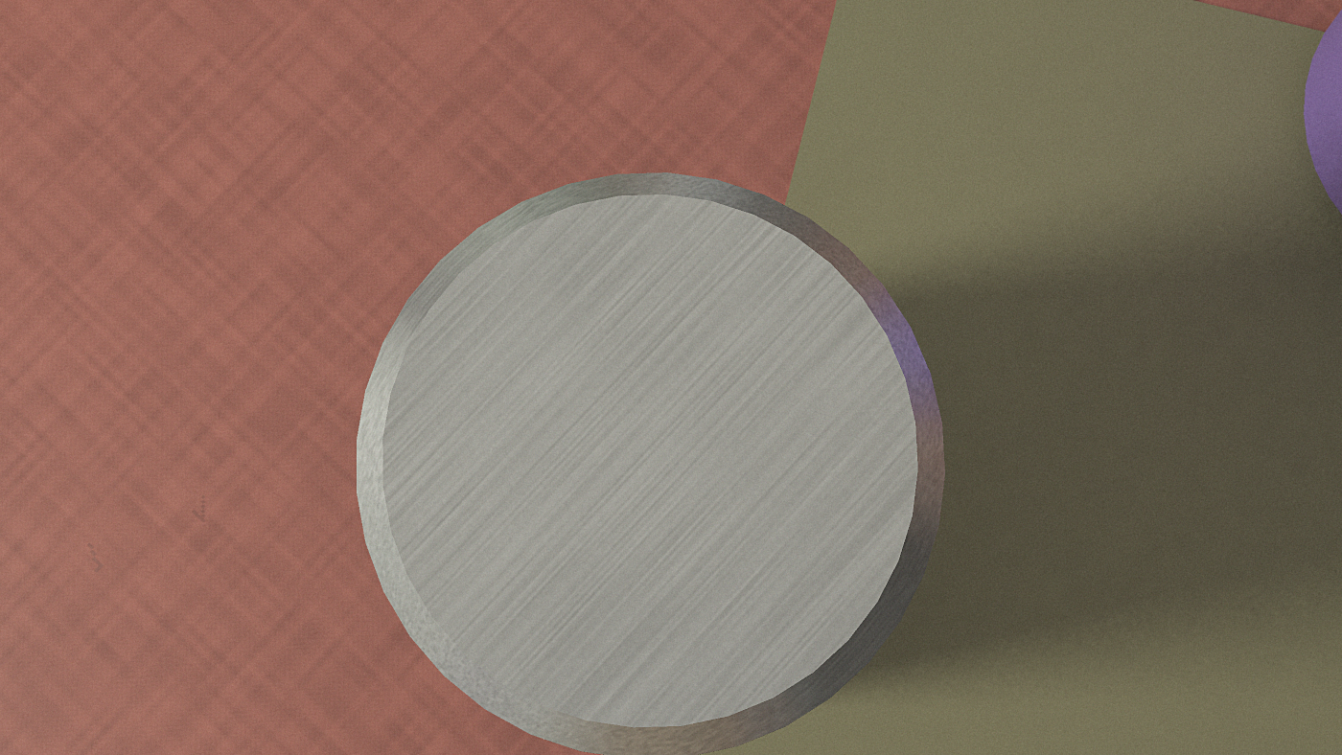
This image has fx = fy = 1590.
The camera is separated from the can located at (x=650, y=465) by 0.196m.
The camera's distance to point (x=1303, y=332) comes out to 0.310m.
Weighing point (x=349, y=60) against point (x=738, y=437) for camera distance, the nearer is point (x=738, y=437).
